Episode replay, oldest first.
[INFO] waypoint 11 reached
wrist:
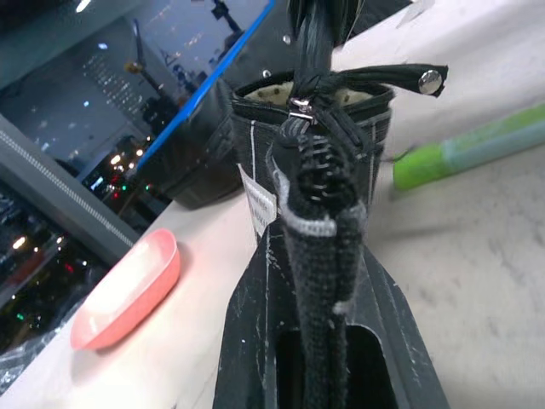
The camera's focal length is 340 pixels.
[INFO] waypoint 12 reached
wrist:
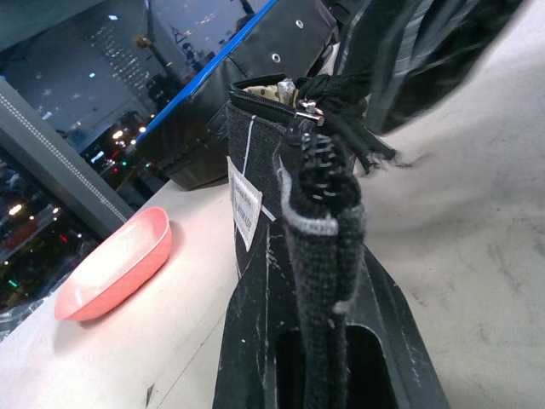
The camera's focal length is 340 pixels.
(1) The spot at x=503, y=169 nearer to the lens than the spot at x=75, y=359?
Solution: Yep.
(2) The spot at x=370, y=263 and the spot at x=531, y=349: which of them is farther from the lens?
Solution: spot at x=531, y=349
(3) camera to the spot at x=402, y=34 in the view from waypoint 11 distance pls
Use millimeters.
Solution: 499
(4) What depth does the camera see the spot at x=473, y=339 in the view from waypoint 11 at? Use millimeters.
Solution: 137
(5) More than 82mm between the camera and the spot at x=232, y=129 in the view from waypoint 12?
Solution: Yep.
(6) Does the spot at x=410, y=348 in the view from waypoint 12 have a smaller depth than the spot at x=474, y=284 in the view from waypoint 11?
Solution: Yep.
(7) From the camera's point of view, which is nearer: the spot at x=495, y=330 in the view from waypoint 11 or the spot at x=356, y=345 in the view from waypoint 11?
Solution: spot at x=356, y=345 in the view from waypoint 11
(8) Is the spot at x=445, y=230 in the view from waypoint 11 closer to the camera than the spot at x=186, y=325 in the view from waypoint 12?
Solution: Yep.
